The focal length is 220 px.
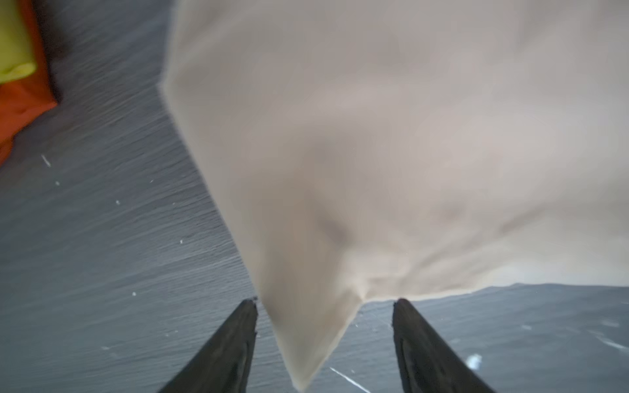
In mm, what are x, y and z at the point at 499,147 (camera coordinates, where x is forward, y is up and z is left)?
(119, 20, -96)

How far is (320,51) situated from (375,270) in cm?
12.9

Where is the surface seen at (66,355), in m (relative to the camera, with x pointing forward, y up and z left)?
(0.205, -0.146, 0.238)

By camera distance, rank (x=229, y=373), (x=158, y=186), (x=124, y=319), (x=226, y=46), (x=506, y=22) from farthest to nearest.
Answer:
(x=124, y=319) > (x=158, y=186) > (x=226, y=46) > (x=506, y=22) > (x=229, y=373)

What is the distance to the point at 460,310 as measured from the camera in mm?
140

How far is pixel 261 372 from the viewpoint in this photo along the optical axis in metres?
0.17

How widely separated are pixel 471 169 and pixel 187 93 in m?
0.18

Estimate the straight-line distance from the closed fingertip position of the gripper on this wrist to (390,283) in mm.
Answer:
68

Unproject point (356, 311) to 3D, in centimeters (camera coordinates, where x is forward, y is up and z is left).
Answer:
(15.1, -7.9, -2.4)

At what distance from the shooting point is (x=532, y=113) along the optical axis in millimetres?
114

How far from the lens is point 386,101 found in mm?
125

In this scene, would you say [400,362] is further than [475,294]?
No

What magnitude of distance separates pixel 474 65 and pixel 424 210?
0.08 m

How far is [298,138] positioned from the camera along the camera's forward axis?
0.14 meters

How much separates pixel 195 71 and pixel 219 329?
140mm

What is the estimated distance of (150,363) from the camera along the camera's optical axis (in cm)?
19.0

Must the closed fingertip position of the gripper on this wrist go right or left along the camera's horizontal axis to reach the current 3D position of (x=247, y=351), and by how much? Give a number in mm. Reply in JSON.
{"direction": "left", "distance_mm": 28}

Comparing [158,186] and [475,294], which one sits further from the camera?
[158,186]

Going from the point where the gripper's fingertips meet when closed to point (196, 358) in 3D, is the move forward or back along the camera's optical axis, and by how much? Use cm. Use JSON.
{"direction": "back", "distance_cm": 3.1}

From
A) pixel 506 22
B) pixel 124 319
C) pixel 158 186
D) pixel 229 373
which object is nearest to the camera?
pixel 229 373

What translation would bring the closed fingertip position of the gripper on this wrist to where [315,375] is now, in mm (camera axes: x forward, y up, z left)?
(71, -80, 3)

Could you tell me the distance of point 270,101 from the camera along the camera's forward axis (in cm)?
13.6

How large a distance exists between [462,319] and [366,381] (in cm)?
8.0

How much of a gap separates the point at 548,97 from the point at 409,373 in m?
0.14

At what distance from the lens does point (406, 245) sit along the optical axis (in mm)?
138

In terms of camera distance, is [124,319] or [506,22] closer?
[506,22]

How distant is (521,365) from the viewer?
0.14m
